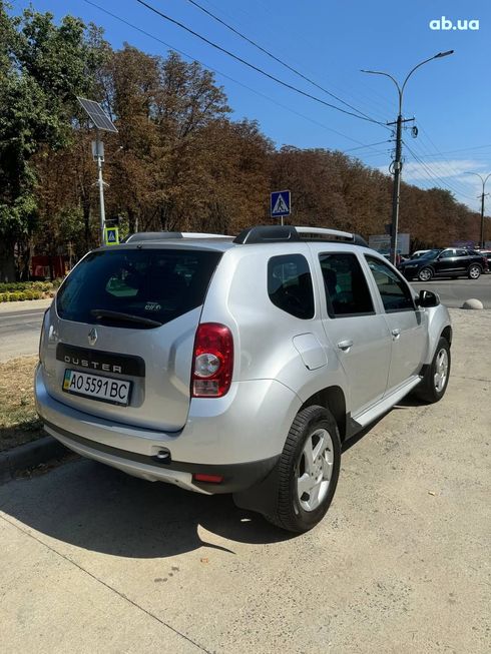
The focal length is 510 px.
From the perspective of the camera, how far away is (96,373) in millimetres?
2885

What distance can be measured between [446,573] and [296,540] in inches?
32.0

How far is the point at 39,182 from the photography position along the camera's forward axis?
84.2 ft

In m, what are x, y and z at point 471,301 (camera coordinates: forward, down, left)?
(13.53, -0.66, -5.96)

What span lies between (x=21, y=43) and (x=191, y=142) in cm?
1054

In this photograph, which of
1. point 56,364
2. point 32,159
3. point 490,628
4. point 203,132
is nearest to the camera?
point 490,628

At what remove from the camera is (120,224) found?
3225 cm

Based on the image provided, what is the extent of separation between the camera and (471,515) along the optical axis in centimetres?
322

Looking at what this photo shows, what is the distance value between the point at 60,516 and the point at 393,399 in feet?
8.63

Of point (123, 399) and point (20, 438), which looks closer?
point (123, 399)

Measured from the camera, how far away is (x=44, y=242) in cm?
3769

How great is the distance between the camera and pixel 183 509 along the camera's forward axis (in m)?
3.33

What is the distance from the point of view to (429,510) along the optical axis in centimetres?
329

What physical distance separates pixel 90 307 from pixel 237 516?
1591mm

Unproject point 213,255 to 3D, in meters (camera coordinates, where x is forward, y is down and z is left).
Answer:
(2.77, -0.38, 0.17)

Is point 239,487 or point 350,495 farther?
point 350,495

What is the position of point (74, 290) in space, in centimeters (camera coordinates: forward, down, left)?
(328, -23, 109)

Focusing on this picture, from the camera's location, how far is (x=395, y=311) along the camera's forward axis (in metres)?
4.27

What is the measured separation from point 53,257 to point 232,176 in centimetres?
1383

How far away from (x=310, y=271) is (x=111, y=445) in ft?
5.17

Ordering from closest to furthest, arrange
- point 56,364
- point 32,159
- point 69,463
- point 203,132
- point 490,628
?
point 490,628
point 56,364
point 69,463
point 32,159
point 203,132

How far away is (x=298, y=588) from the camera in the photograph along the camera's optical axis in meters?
2.56

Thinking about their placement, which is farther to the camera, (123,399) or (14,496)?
(14,496)
